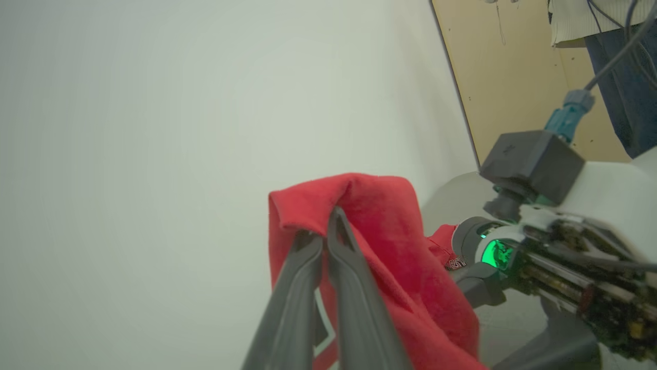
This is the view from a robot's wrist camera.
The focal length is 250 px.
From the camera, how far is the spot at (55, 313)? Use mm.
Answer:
Looks like 345 mm.
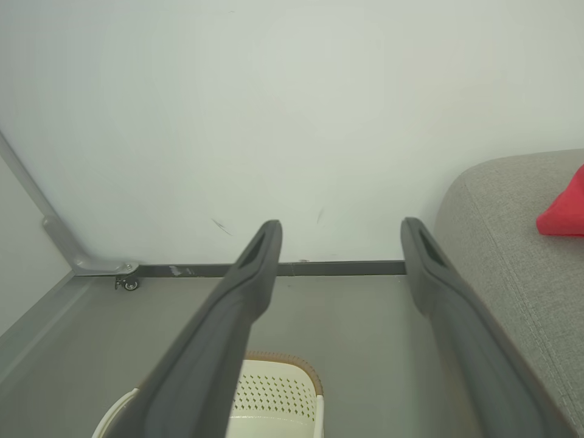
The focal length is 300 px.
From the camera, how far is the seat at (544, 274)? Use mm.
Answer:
Looks like 247 mm.
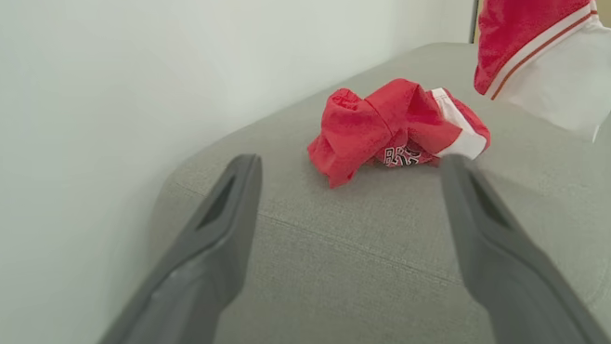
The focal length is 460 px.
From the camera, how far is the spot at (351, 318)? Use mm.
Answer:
Looks like 454 mm.
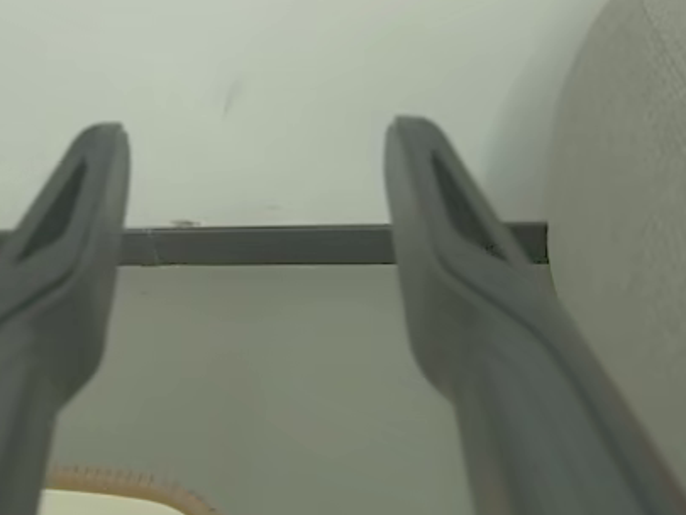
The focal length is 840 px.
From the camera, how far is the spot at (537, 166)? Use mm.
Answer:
Looks like 688 mm.
